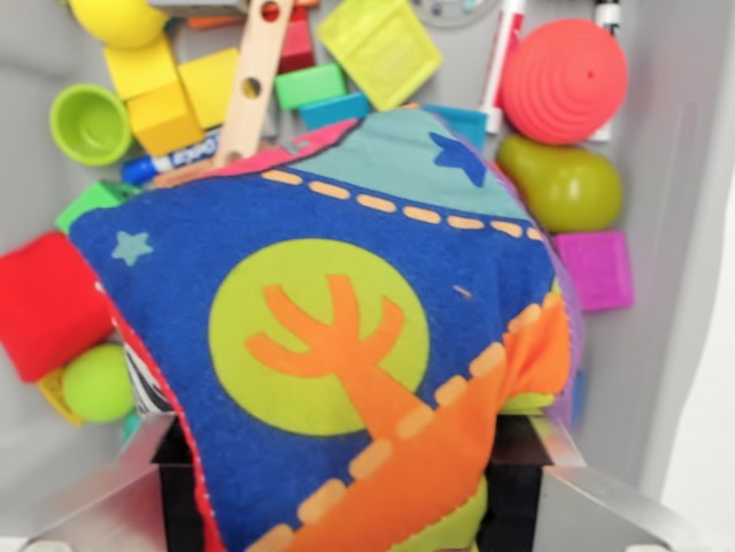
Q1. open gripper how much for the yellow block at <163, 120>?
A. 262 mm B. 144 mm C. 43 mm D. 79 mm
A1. C.

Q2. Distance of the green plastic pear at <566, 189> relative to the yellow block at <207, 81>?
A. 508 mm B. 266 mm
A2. B.

